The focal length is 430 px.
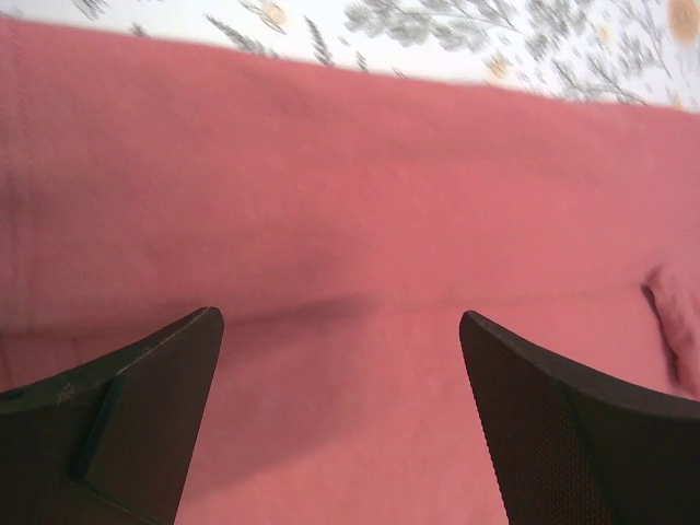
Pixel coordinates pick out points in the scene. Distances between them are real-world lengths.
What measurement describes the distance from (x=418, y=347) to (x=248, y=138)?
13.0cm

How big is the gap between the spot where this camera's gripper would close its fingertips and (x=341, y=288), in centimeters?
5.2

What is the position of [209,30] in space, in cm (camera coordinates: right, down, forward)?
(-5.2, -9.4, 16.9)

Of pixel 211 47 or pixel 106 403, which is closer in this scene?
pixel 106 403

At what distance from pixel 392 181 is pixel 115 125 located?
0.121m

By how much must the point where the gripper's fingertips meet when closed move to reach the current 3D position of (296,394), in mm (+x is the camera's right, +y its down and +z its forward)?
(-19, 40, 44)

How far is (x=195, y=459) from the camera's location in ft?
0.576

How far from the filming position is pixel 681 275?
12.88 inches

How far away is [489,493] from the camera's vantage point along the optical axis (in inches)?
9.85

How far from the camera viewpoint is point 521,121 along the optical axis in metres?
0.244

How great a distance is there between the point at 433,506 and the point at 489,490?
41 millimetres

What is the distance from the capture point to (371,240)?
0.676ft

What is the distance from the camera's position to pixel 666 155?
0.309m

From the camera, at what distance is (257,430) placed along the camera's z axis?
18.6cm

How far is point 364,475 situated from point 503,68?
0.752 ft

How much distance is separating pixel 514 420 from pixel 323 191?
0.126 meters

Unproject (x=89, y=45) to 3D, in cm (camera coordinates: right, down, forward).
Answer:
(-9.0, -7.9, 15.1)

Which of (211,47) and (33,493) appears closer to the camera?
(33,493)

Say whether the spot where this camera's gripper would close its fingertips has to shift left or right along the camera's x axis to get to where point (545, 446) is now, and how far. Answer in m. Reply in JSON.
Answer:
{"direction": "right", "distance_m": 0.043}

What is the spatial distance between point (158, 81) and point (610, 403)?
17.4 cm

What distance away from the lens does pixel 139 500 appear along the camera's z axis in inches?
3.61

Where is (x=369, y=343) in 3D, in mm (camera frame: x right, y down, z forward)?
(13, 38, 209)

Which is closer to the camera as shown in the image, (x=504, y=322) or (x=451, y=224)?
(x=451, y=224)

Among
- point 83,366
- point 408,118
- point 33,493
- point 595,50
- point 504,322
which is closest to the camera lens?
point 33,493

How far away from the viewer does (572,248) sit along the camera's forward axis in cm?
27.0

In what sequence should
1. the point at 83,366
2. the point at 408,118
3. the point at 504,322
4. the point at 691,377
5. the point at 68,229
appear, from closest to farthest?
1. the point at 83,366
2. the point at 68,229
3. the point at 408,118
4. the point at 504,322
5. the point at 691,377

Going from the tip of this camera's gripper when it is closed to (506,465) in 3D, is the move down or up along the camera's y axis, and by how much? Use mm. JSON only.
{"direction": "down", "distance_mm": 32}
